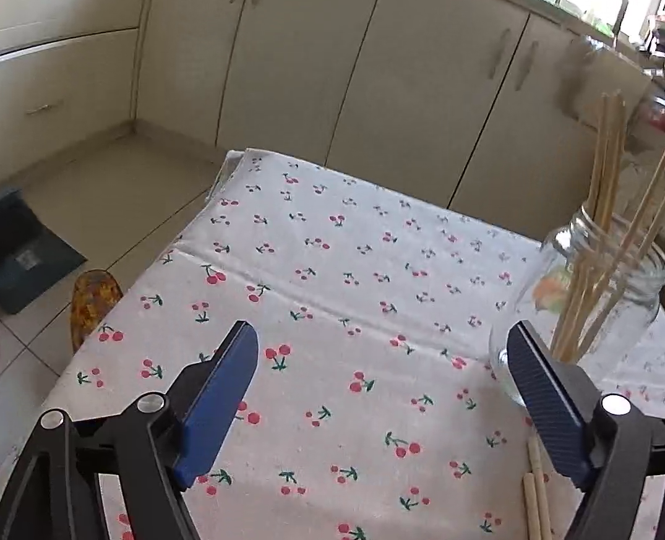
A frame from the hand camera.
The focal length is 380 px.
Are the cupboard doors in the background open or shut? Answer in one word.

Shut

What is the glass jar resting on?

The glass jar is on the patterned cloth covering the table.

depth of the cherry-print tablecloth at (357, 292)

0.261 m

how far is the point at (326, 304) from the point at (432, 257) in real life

0.121 m

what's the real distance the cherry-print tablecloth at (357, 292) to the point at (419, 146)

0.810 m

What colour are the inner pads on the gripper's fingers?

Dark blue

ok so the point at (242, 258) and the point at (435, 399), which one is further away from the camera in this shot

The point at (242, 258)

